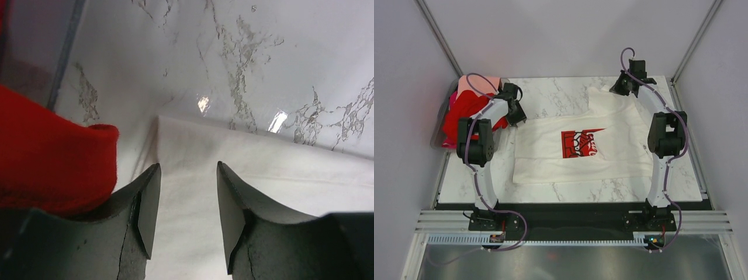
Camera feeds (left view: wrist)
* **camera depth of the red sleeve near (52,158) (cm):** 7
